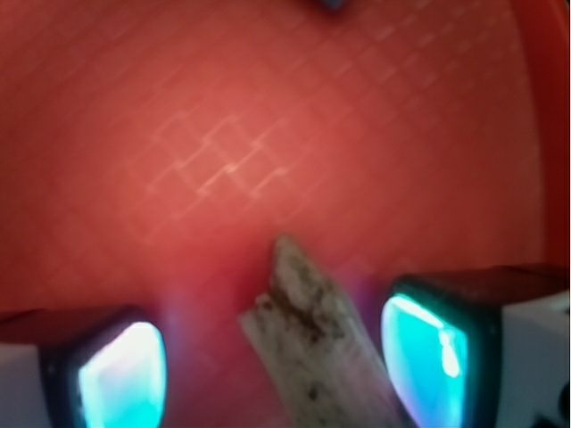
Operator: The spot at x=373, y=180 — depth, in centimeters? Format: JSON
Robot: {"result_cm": 8.5}
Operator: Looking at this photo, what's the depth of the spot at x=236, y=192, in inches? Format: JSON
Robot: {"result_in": 3.2}
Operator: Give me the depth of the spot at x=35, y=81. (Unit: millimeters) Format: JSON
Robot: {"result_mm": 78}
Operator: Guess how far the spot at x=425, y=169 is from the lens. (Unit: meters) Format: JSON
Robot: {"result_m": 0.086}
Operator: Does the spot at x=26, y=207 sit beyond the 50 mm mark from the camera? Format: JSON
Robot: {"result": true}
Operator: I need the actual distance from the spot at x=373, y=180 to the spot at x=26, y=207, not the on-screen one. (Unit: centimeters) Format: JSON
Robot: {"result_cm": 9.8}
